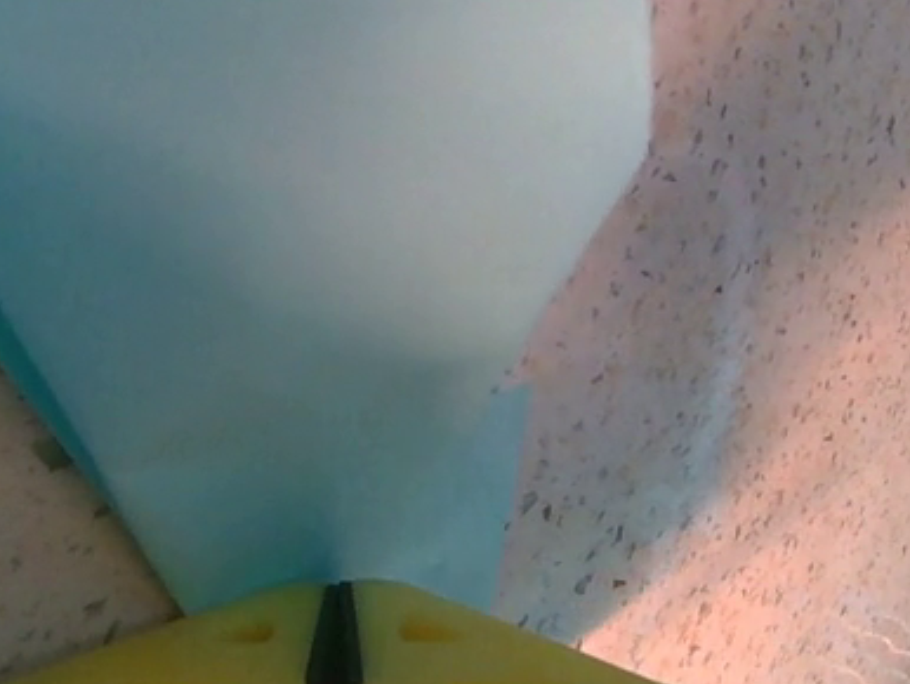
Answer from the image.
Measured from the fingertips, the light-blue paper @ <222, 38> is 5.9 centimeters away.
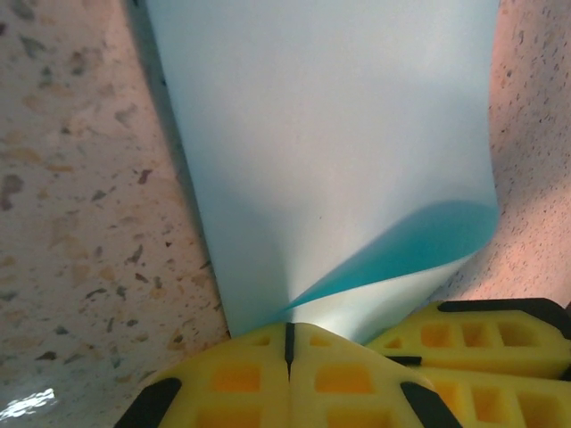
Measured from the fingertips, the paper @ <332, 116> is 5.9 centimeters away.
